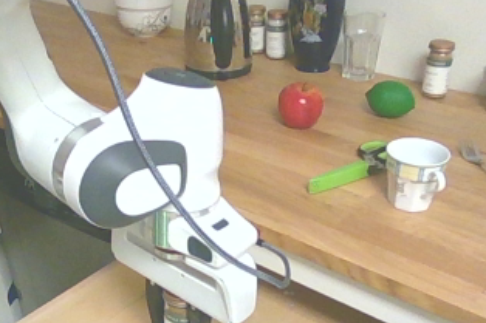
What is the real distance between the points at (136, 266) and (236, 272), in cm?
15.5
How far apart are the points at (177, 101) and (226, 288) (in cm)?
19.6
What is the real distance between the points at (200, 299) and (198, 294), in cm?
0.6
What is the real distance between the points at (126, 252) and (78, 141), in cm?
22.3
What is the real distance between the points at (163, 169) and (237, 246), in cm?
12.2
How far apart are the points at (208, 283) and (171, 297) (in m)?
0.108
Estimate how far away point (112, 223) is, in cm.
53.7
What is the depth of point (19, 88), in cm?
55.1
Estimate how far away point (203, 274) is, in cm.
64.3
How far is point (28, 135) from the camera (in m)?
0.572
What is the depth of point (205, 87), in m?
0.560
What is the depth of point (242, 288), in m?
0.619
